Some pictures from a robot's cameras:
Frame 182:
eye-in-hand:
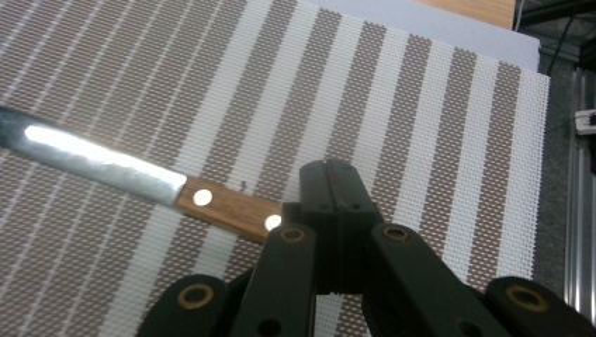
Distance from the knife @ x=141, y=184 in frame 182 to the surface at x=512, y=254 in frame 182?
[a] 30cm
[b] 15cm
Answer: [b] 15cm
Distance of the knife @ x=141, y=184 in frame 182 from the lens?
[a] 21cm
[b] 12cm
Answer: [b] 12cm
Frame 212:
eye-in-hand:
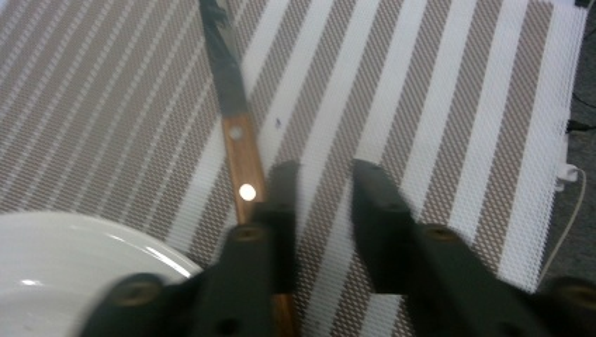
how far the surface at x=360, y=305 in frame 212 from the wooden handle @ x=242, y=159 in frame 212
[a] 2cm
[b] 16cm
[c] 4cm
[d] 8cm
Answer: [d] 8cm
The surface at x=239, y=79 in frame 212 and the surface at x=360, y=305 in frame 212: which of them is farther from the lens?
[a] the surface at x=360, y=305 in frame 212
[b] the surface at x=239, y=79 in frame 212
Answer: [b] the surface at x=239, y=79 in frame 212
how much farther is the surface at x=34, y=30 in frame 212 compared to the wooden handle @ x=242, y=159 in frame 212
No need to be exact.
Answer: 4cm
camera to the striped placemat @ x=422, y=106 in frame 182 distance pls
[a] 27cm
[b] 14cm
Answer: [b] 14cm
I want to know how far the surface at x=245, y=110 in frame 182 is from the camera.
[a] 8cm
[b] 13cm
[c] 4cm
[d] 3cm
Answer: [b] 13cm
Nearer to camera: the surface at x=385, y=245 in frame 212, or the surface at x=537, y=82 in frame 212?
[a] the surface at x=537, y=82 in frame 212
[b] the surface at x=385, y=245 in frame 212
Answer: [b] the surface at x=385, y=245 in frame 212
